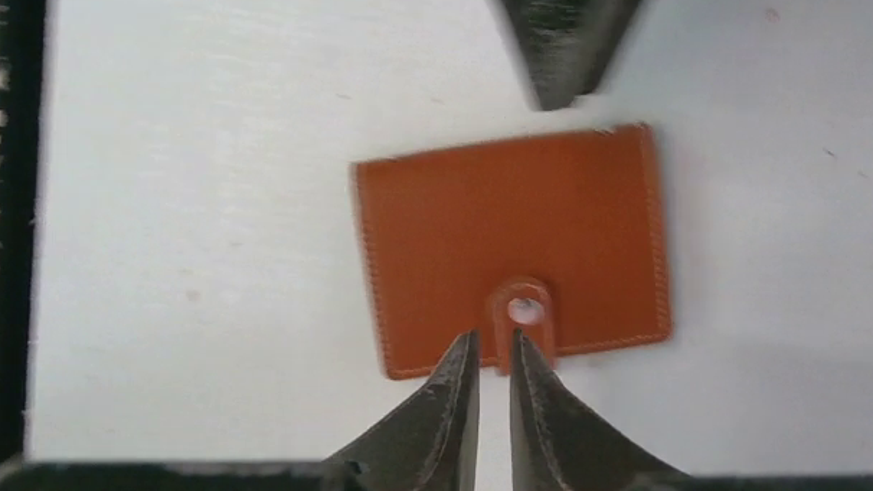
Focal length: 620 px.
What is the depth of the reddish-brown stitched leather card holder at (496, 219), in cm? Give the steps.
Actual size ~ 10.2 cm
Opposite edges: (367, 271), (661, 230)
Apparent size = sqrt((661 - 367)**2 + (271 - 230)**2) = 297 px
Depth = focal length * actual size / apparent size = 620 * 10.2 / 297 = 21.3 cm
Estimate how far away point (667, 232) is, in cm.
23.5
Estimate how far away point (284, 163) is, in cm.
22.2
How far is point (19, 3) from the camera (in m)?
0.206
